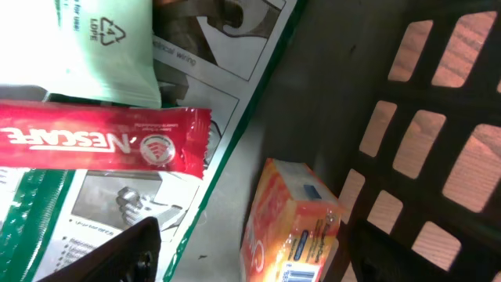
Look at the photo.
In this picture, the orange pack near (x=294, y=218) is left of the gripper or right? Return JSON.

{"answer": "right"}

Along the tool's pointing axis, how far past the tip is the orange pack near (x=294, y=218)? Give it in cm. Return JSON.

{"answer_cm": 0.9}

